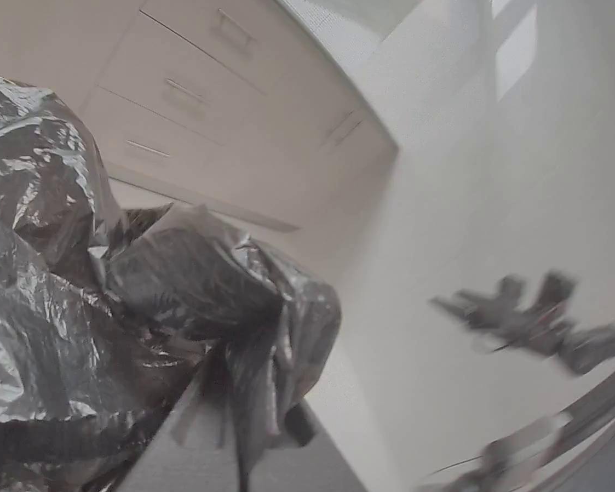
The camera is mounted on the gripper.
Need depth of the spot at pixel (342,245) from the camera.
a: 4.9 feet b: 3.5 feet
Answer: a: 4.9 feet
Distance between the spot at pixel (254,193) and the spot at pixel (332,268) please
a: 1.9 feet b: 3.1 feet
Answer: a: 1.9 feet
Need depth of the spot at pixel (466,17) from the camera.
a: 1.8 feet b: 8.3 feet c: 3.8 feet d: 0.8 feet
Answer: c: 3.8 feet
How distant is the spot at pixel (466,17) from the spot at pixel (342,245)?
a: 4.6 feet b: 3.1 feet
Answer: a: 4.6 feet
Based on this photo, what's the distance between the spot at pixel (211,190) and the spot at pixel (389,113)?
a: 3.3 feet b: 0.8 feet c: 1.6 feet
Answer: a: 3.3 feet
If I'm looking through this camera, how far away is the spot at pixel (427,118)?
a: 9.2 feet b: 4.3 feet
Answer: b: 4.3 feet
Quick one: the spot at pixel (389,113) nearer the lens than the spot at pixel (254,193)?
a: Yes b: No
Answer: b: No
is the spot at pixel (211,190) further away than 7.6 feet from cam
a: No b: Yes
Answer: a: No
